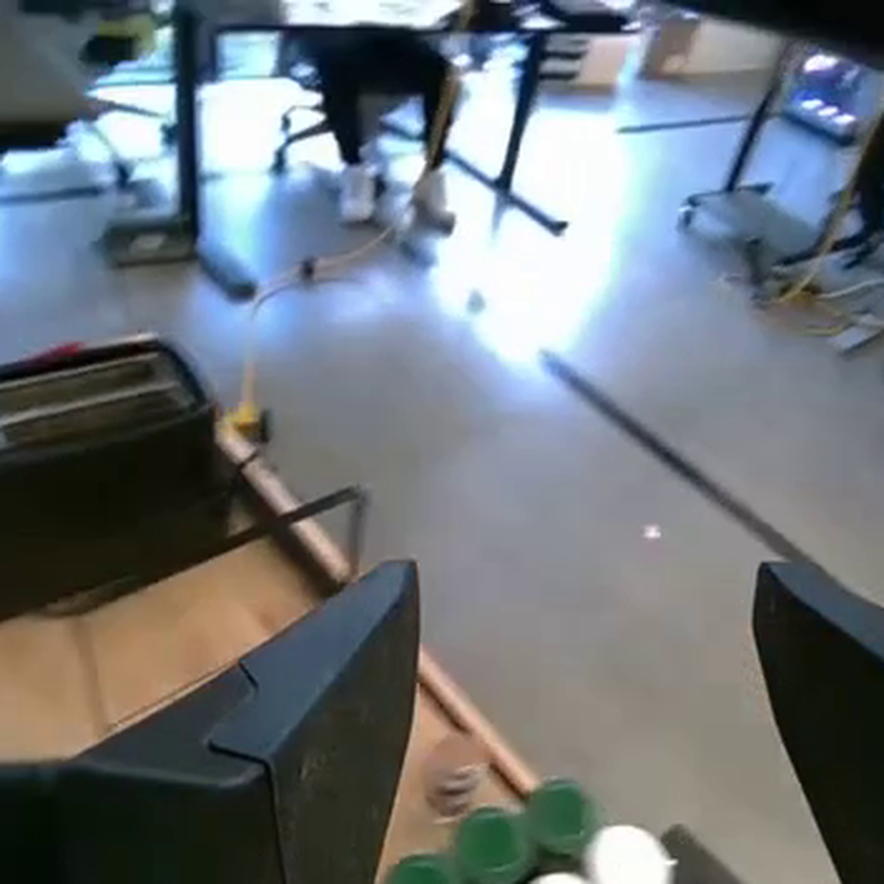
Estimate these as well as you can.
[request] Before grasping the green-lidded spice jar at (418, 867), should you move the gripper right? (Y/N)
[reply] N
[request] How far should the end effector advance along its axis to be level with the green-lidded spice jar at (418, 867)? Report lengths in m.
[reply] about 0.228 m
